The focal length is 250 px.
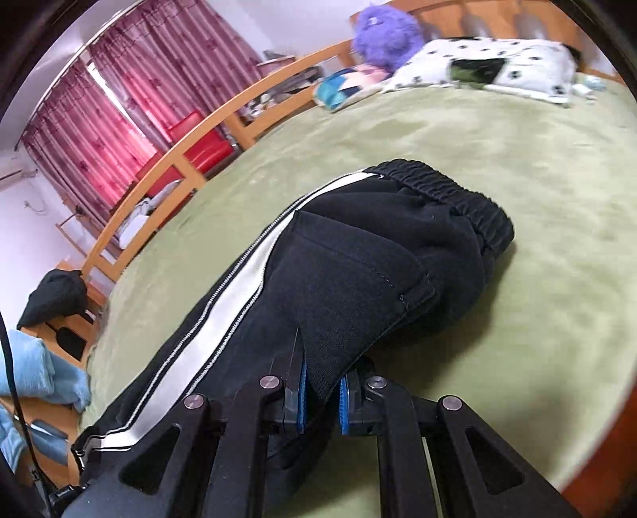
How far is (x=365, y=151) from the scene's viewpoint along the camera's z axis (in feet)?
1.343

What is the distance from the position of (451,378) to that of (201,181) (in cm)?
108.8

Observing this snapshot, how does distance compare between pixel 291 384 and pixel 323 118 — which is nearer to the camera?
pixel 291 384

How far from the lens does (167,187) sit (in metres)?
1.523

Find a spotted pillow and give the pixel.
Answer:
(498,64)

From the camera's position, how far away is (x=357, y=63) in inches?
34.61

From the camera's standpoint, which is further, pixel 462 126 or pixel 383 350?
pixel 462 126

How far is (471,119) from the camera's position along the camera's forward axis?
319mm

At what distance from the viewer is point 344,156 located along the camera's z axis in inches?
17.34

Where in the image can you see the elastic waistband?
(450,195)

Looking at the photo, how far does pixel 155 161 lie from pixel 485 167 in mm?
2352

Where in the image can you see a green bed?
[538,167]

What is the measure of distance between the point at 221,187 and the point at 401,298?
850mm

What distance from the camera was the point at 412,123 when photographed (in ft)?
1.338

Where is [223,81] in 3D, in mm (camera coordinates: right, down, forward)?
(-919, -1748, 1616)

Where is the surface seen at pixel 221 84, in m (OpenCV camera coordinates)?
(-0.939, -1.716, 1.624)

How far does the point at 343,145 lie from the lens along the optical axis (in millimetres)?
477

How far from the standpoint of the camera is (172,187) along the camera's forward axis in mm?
1534

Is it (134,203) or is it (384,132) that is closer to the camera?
(384,132)

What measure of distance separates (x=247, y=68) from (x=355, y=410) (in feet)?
8.555
